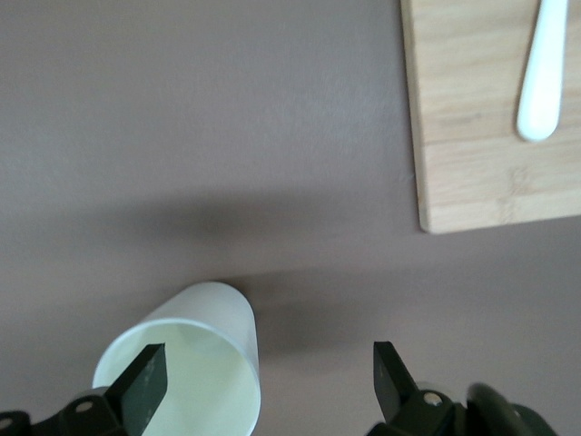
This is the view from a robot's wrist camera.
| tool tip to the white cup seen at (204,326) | 3.2 cm |
